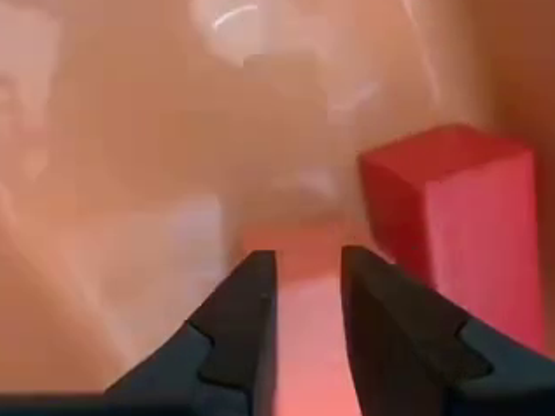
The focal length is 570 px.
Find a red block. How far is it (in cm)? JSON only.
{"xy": [447, 180], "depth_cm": 12.8}
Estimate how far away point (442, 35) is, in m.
0.141
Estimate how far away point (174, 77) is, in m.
0.133
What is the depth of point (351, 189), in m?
0.150
